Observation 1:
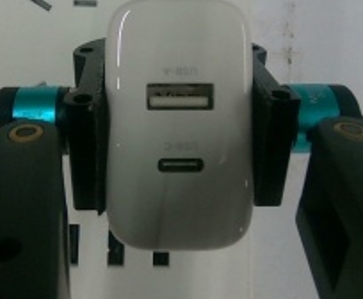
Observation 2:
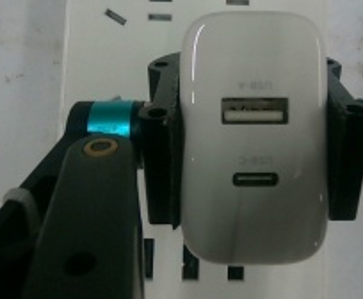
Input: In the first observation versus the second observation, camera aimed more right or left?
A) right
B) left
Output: A
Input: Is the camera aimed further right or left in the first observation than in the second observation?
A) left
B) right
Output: B
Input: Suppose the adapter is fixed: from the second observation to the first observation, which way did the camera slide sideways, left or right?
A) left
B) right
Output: B
